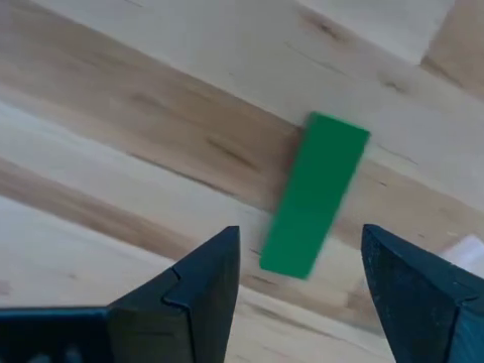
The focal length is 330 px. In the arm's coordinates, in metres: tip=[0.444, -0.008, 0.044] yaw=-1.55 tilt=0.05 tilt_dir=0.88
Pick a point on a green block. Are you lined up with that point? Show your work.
Green block: pixel (313, 195)
Spot straight below the gripper: (300, 193)
Gap right in the picture ≈ 0.006 m
Gap up in the picture ≈ 0.000 m
Picture right, in the arm's axes = (cos(yaw), sin(yaw)) = (cos(-1.55), sin(-1.55)) = (0.021, -1.000)
Picture up, in the arm's axes = (-sin(yaw), cos(yaw)) = (1.000, 0.021)
Move = gap right · picture right + gap up · picture up = 0.006 · (0.021, -1.000) + 0.000 · (1.000, 0.021) = (0.000, -0.006) m
New position = tip + move = (0.444, -0.008) + (0.000, -0.006) = (0.444, -0.014) m
Length of the move = √(0.000² + (-0.006)²) = 0.006 m
Lined up (within 0.02 m)? 0.006 < 0.02, so yes
